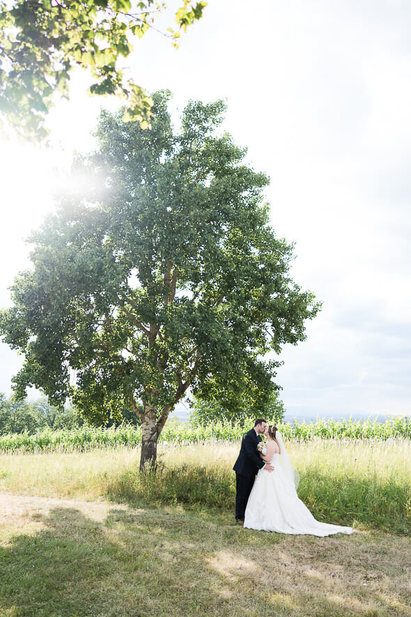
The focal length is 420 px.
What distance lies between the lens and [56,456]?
20141 millimetres

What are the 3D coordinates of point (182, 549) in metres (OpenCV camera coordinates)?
(-0.41, 4.19, 7.34)

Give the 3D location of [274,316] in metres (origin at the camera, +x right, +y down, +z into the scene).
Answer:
(2.27, 0.25, 13.82)

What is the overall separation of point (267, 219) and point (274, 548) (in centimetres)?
1048

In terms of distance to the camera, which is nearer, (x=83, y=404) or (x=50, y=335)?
(x=50, y=335)

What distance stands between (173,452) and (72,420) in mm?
38300

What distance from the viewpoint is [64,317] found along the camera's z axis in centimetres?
1248

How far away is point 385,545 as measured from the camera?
826 centimetres

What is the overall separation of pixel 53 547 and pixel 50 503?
4.21 meters

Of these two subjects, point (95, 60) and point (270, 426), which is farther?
point (270, 426)

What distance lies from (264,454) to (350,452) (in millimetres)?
4925

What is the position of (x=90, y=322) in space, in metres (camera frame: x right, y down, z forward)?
(-3.42, 0.42, 12.62)

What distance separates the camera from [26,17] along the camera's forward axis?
5.69 meters

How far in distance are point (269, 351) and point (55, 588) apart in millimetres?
10451

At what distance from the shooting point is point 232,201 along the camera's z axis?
13.9m

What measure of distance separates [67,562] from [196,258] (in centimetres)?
850

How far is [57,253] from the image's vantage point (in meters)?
11.9

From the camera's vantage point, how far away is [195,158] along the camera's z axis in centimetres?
1416

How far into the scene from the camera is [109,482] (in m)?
12.8

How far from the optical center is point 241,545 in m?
7.88

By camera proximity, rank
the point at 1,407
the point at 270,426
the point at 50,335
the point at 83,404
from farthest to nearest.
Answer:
the point at 1,407 > the point at 83,404 > the point at 50,335 > the point at 270,426

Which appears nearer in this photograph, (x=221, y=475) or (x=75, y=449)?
(x=221, y=475)

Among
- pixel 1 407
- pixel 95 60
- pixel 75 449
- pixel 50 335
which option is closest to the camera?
pixel 95 60
